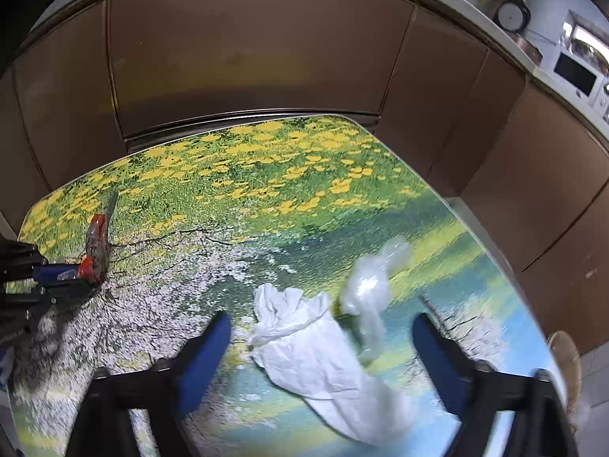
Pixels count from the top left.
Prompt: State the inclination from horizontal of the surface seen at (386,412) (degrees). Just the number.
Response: 1

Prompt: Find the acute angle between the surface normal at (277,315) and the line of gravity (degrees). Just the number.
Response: 22

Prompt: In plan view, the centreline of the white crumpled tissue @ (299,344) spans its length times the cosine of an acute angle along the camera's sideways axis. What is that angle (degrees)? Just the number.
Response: 55

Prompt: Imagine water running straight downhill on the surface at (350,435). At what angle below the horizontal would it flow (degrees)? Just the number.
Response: 0

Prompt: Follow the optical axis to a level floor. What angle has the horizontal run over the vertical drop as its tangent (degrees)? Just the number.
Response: 41

